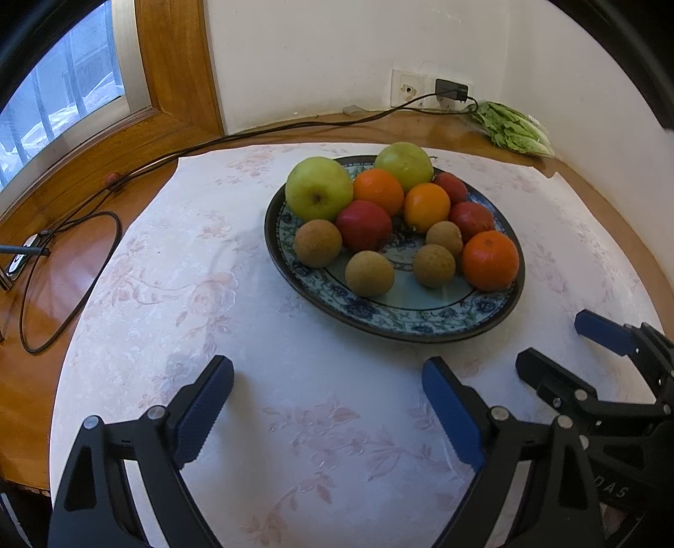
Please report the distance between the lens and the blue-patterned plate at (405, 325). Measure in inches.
~4.7 inches

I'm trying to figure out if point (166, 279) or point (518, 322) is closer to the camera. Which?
Point (518, 322)

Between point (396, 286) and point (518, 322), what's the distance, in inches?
~3.3 inches

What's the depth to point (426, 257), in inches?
~5.1 inches

